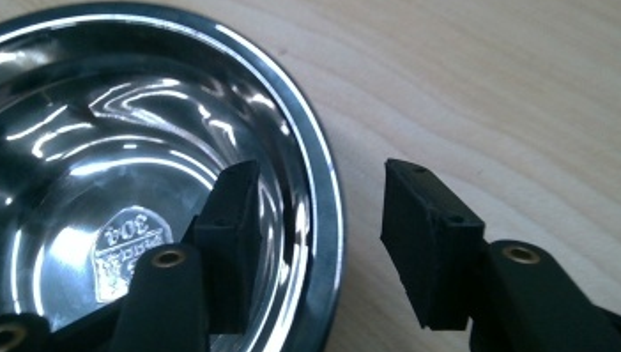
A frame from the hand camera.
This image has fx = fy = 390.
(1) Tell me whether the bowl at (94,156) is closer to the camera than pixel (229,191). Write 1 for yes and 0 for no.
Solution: 0
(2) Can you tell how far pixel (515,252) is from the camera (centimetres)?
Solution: 6.9 cm
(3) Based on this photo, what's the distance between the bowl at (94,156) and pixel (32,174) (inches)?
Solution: 0.7 in
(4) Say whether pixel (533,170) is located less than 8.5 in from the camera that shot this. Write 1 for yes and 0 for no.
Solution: 1
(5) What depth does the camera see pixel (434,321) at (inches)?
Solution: 3.0 in
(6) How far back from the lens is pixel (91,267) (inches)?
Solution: 4.4 in
